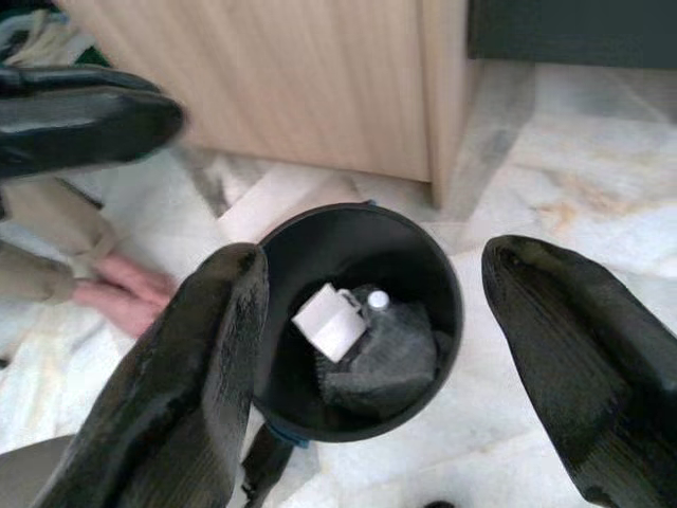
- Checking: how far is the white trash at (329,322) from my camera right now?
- about 626 mm
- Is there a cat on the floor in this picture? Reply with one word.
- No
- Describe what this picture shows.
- Black gripper fingers are held above a round black container with a white boxy object, a small round white item and dark grey material inside, on a pale marble-like floor near a wooden panel and someone's bare feet.
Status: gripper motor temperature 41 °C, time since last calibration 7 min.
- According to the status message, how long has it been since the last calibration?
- 7 min
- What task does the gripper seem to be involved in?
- Putting items into or taking them out of a container
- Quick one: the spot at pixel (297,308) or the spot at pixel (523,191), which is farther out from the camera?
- the spot at pixel (523,191)
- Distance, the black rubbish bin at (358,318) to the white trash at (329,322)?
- about 42 mm
